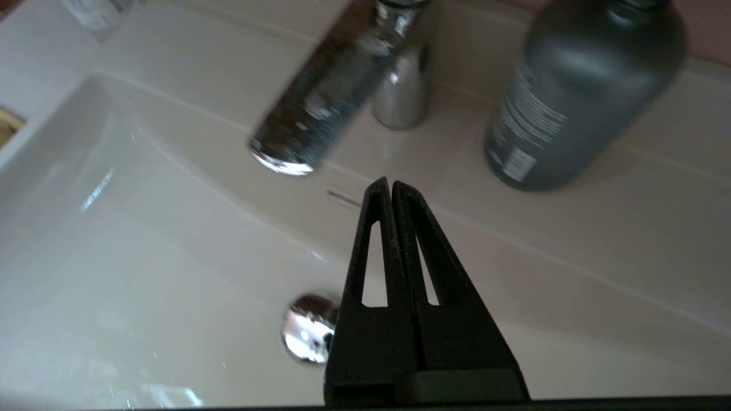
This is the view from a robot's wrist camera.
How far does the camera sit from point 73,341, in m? 0.348 meters or so.
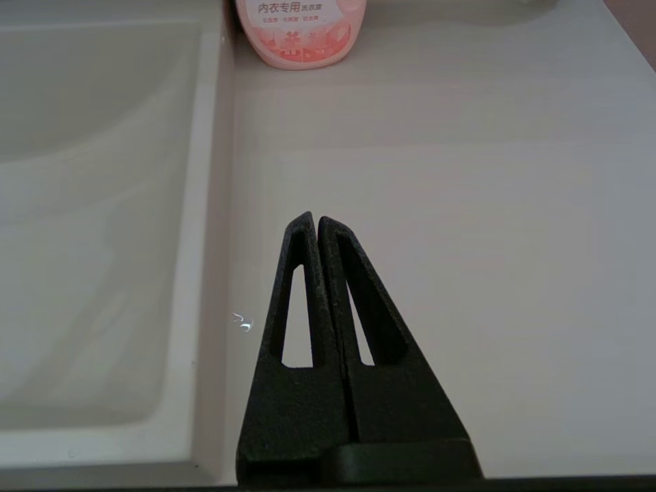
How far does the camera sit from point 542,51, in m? 0.419 meters or so.
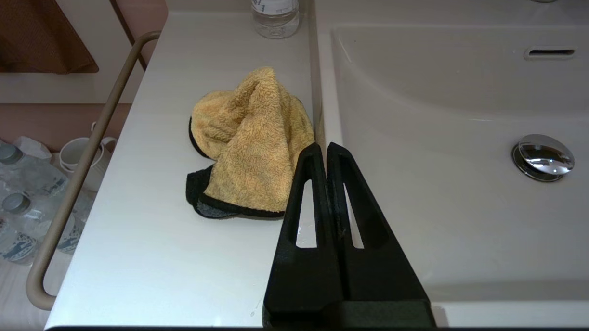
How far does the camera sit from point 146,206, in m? 0.307 meters or so.
